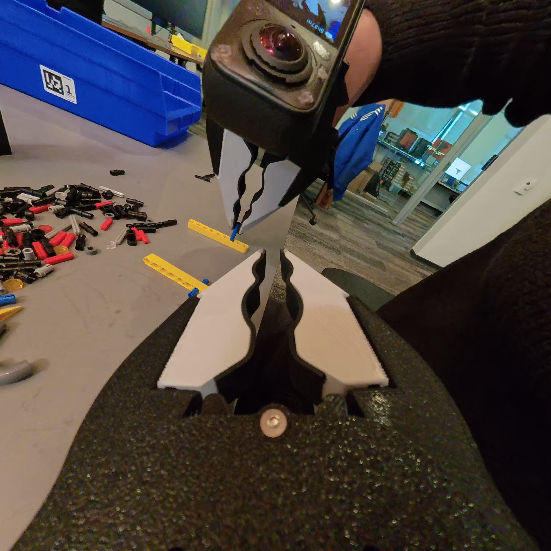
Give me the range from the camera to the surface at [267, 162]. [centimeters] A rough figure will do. Approximately 18 cm.
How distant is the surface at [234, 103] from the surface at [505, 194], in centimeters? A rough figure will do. It's about 319 cm.
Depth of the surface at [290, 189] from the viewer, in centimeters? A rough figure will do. Depth: 19 cm.
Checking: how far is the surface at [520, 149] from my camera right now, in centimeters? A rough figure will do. Looks like 205 cm.
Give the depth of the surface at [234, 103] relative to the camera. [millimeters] It's roughly 80 mm from the lens.
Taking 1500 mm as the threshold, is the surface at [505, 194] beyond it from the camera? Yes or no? Yes.
